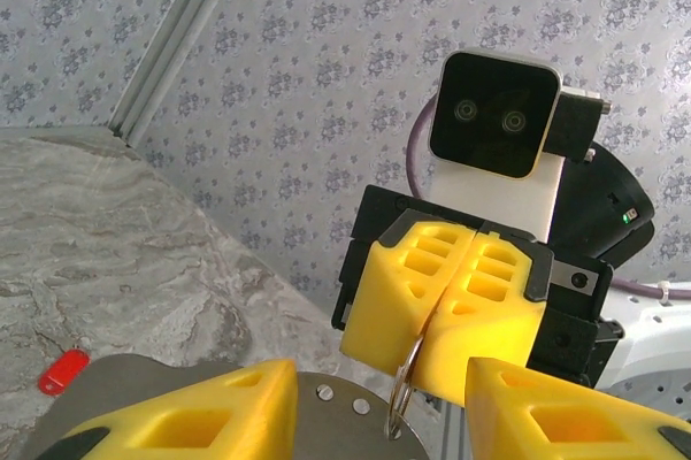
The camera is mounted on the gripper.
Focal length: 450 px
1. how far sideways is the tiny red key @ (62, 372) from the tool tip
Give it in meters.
0.270m to the left
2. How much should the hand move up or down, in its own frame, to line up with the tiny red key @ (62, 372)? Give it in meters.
0.215m down
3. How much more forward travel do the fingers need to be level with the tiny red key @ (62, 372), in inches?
8.5in
